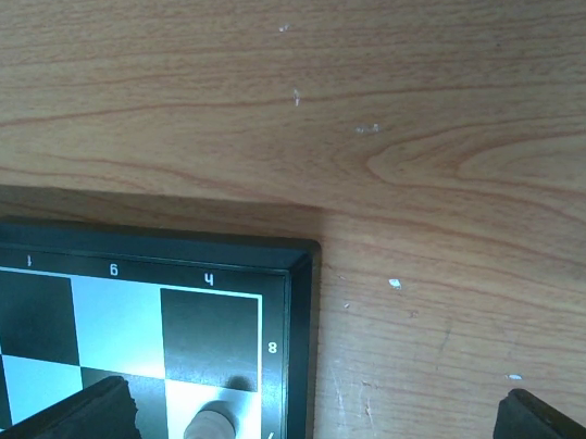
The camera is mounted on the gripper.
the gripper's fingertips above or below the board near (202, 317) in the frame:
Below.
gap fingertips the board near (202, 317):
2.0 in.
